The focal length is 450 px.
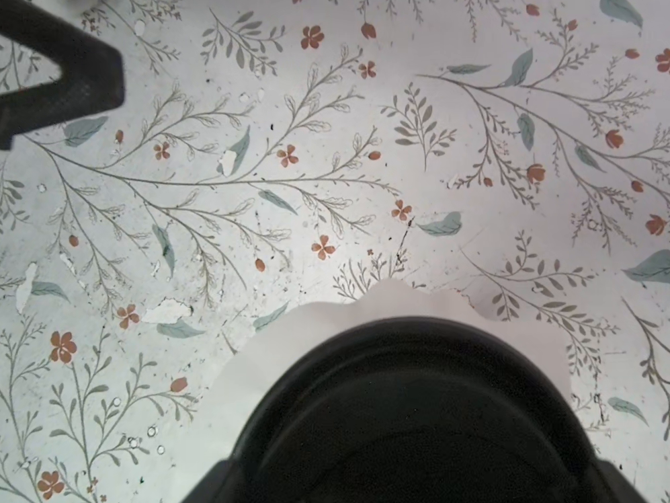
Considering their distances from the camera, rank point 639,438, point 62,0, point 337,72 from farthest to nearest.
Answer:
point 62,0 > point 337,72 > point 639,438

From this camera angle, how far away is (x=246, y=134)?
1.048 feet

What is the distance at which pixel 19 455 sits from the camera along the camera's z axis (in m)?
0.330

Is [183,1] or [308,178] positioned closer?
[308,178]

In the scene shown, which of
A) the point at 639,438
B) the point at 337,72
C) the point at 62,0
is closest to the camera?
the point at 639,438

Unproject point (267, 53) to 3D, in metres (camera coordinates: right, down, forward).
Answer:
(-0.044, -0.129, 0.323)

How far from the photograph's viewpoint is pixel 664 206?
24.8 cm

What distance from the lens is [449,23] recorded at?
0.293 meters

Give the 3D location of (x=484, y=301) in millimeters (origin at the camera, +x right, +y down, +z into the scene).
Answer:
(94, 29, 270)

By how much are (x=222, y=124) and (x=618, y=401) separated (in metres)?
0.303

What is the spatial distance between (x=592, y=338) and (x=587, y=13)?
0.199m

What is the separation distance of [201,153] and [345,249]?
0.387ft

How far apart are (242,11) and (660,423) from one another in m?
0.370

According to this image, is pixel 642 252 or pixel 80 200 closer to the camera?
pixel 642 252

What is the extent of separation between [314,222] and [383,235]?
4.6 centimetres

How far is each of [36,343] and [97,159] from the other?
120 mm

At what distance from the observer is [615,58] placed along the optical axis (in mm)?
264

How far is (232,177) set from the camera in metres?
0.318

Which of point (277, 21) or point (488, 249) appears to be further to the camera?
point (277, 21)

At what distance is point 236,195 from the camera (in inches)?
12.45

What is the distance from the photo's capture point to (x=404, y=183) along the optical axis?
0.951 feet

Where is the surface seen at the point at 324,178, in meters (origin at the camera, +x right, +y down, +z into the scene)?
(-0.005, -0.046, 0.303)

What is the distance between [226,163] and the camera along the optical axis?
0.321m
